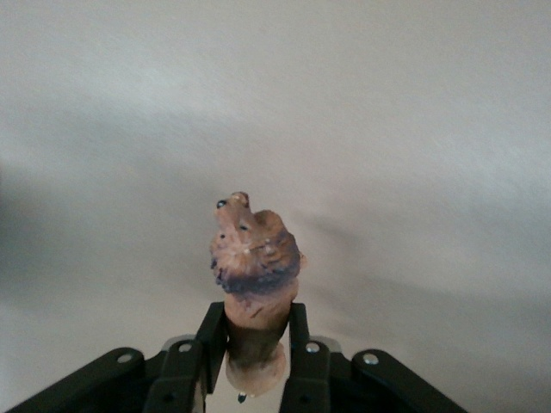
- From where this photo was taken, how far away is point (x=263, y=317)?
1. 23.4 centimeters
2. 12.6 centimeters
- 2
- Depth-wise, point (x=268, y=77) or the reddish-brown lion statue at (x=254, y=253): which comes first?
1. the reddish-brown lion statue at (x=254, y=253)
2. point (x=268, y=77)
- 1
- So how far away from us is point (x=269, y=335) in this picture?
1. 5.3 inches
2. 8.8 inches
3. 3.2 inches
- 1
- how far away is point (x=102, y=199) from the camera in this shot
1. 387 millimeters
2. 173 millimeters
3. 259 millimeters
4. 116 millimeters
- 3
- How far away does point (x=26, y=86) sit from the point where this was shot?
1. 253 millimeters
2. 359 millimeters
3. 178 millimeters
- 1
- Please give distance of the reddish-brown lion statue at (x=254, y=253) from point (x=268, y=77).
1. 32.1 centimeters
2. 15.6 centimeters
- 2
